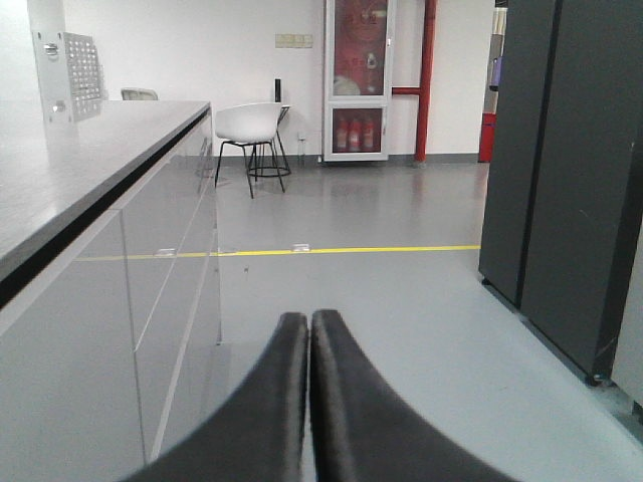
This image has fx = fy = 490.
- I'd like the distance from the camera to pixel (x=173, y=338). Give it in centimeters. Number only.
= 92.1
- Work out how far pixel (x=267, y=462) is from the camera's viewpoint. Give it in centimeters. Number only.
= 6.1
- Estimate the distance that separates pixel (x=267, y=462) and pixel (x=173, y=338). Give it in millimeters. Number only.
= 915
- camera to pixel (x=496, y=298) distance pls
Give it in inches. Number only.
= 89.2
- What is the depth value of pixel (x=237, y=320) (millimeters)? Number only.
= 2061
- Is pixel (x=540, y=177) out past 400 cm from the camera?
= No.
